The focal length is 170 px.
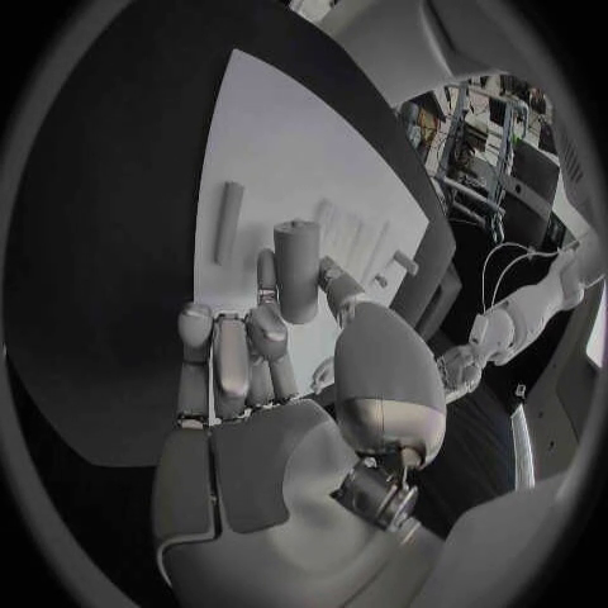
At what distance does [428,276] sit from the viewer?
1.498ft

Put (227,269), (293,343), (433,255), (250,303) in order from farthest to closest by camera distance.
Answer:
(433,255)
(293,343)
(250,303)
(227,269)

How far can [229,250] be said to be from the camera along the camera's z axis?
0.395 feet

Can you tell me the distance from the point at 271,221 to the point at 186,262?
8.0 cm

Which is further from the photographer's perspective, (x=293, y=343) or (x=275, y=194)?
(x=293, y=343)

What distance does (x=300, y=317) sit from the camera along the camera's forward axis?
0.442 feet

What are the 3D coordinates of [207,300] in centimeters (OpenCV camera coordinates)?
(-8.6, -0.2, 14.6)

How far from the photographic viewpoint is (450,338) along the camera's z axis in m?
2.256

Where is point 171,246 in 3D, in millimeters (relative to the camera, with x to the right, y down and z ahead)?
(-103, -37, 112)

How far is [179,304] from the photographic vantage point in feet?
0.454

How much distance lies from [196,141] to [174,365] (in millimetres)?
185

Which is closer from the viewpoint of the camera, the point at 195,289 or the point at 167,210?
the point at 167,210

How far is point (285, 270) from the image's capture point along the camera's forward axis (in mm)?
118

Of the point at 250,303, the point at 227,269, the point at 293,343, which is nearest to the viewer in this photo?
the point at 227,269

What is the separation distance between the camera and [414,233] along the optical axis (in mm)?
275

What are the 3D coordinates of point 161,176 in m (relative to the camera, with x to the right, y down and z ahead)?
(-0.098, -0.072, 0.085)

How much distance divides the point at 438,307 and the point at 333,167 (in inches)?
45.12

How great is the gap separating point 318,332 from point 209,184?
0.712 feet

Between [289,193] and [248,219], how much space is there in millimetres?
40

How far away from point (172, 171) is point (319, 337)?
0.255 meters

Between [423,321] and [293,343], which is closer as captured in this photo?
[293,343]

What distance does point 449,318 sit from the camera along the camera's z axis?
228.9 centimetres

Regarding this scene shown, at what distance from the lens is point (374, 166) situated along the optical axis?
6.42 inches
